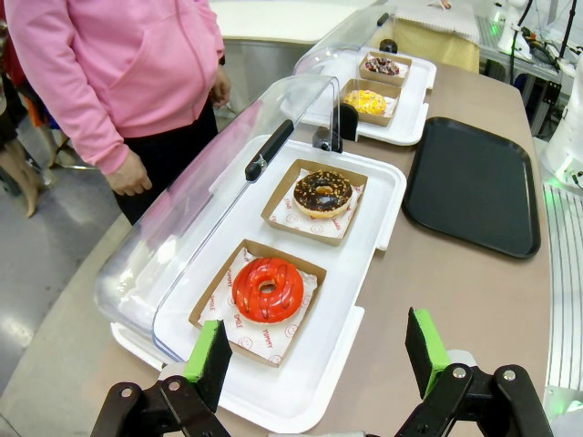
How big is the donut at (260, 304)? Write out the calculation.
Physical span ≈ 9.0 cm
Edges: (232, 290), (302, 290)
Span in the image = 302 - 232 = 70 px
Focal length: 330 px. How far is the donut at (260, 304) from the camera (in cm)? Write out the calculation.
Distance = focal length · physical span / span in the image = 330 · 9.0 / 70 = 42.4 cm
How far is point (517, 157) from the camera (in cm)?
61.5
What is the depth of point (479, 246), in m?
0.481
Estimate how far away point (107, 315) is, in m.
0.283
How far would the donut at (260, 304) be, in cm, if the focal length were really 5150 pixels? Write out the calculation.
Distance = focal length · physical span / span in the image = 5150 · 9.0 / 70 = 662.1 cm
